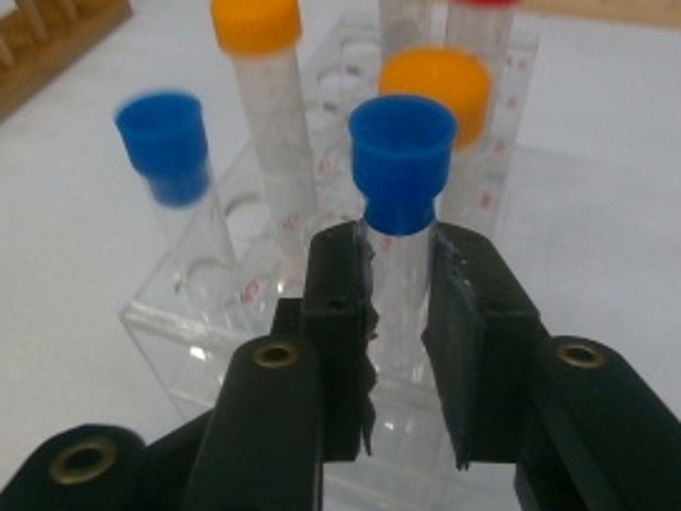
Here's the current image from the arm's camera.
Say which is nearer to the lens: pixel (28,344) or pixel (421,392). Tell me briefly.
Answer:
Should be pixel (421,392).
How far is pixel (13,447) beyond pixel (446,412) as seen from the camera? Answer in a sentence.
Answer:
Depth difference is 9.8 centimeters.
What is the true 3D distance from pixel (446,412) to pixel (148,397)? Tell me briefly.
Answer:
Close to 13.9 centimeters.
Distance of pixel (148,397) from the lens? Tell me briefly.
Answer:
Looks like 19.3 centimeters.
